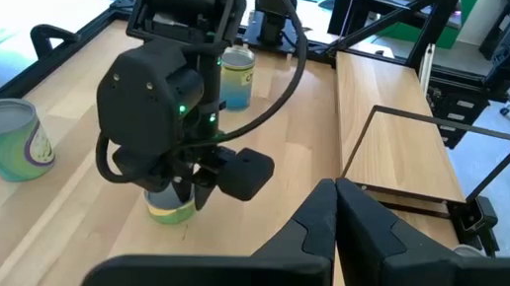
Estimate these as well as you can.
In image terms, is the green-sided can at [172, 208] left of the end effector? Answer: Yes
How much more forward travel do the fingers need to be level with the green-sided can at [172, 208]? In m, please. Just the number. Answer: 0.243
